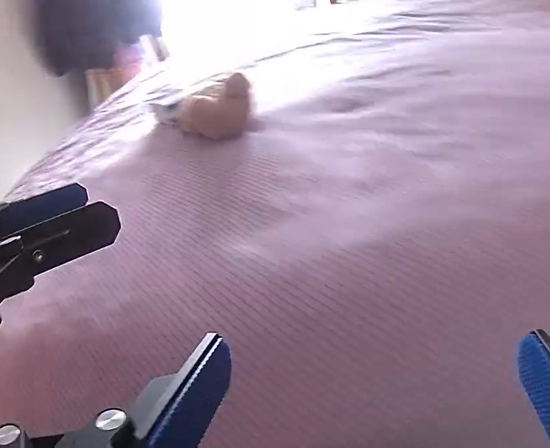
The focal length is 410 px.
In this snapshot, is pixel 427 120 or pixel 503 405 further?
pixel 427 120

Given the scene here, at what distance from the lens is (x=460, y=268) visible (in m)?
0.18

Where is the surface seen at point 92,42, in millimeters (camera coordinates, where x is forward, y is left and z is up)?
(2043, 1115, 1015)

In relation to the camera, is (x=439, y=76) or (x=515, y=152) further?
(x=439, y=76)

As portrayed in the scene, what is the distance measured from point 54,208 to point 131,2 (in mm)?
2436

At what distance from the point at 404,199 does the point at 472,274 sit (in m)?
0.07

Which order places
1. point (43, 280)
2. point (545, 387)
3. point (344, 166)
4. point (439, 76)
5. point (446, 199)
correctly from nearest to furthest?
point (545, 387), point (446, 199), point (344, 166), point (43, 280), point (439, 76)

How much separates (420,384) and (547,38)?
1.677ft

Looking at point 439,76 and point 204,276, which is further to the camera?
point 439,76

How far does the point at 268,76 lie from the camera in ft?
2.09

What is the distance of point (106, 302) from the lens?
0.891ft

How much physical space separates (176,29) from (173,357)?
117.70 inches

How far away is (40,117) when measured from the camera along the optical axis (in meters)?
1.95

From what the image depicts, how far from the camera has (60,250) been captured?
14.9 centimetres

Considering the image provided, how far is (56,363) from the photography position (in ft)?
0.79

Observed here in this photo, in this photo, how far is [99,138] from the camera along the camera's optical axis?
77.5 centimetres

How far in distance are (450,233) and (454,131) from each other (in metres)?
0.12

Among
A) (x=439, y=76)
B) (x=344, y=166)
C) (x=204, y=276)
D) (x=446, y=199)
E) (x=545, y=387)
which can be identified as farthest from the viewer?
(x=439, y=76)

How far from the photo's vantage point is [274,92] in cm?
53.8

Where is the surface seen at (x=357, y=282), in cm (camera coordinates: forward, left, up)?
(20.4, -4.1, -3.0)

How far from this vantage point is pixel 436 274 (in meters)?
0.19

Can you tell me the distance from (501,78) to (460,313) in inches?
11.71

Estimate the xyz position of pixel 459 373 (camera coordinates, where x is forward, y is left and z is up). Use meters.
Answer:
(0.154, -0.077, -0.065)
